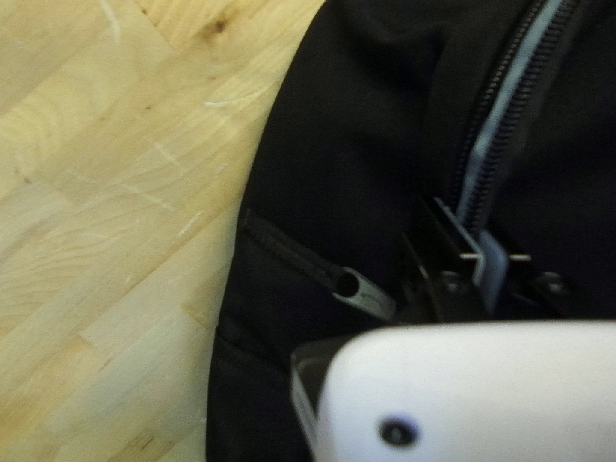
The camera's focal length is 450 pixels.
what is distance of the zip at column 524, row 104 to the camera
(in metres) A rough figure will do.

0.14

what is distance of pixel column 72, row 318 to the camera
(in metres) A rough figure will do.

0.26

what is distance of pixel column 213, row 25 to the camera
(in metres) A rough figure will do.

0.23

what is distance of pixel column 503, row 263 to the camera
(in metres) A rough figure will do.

0.12

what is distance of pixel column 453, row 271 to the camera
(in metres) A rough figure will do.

0.12

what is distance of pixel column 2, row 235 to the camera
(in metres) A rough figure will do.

0.23

